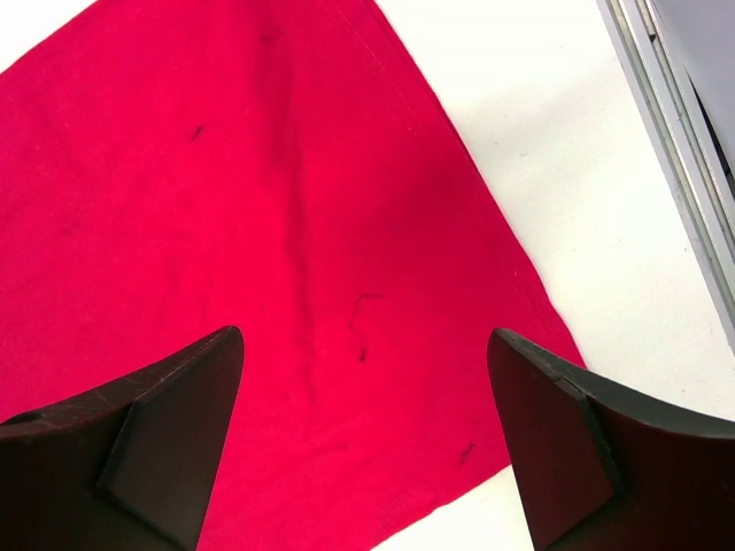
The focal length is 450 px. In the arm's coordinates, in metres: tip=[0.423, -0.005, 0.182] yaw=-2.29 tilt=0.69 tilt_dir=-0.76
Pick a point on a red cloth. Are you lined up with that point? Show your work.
Red cloth: at (250, 165)
Spot straight below the gripper: (352, 256)
Gap right in the picture ≈ -0.068 m
Gap up in the picture ≈ 0.061 m
Picture right, in the arm's axes = (cos(yaw), sin(yaw)) = (cos(-2.29), sin(-2.29)) = (-0.659, -0.752)
Picture up, in the arm's axes = (-sin(yaw), cos(yaw)) = (0.752, -0.659)
Move = gap right × picture right + gap up × picture up = -0.068 × (-0.659, -0.752) + 0.061 × (0.752, -0.659) = (0.091, 0.011) m
Target = tip + move = (0.423, -0.005) + (0.091, 0.011) = (0.514, 0.006) m
Distance to move = √(0.091² + 0.011²) = 0.092 m
Lined up (within 0.02 m)? 0.092 ≥ 0.02, so no
